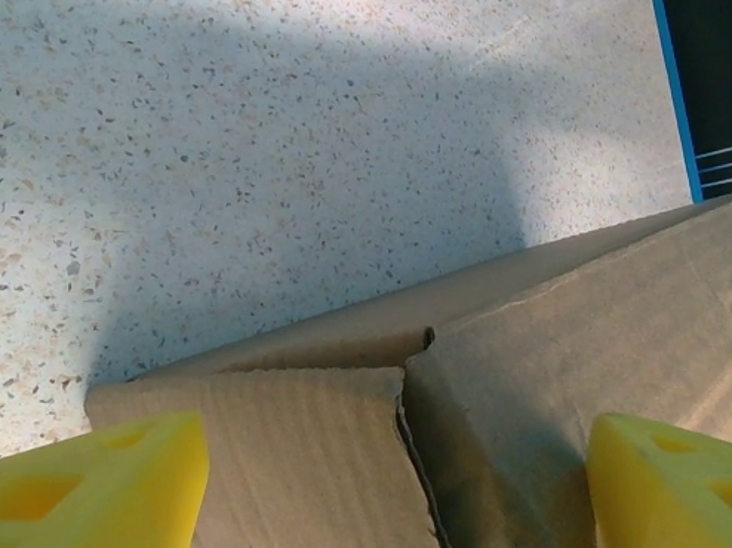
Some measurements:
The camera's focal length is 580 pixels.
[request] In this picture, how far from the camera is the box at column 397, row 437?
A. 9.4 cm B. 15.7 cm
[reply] A
